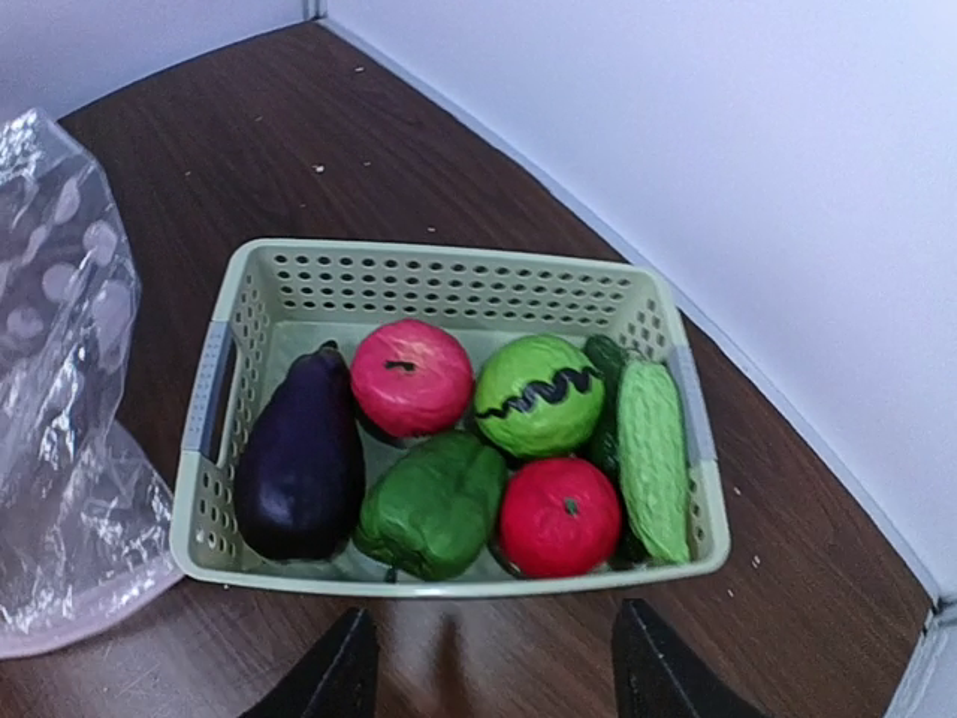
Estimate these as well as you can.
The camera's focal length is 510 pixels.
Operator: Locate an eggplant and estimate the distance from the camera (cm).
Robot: 299,456, 24.9 centimeters
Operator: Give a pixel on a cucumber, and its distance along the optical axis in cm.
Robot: 651,434, 28.1 centimeters
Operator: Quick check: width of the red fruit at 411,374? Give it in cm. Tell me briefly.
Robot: Just about 7.1 centimeters.
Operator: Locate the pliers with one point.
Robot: I can't find the pliers in this picture.
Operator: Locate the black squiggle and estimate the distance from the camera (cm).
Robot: 539,394, 28.2 centimeters
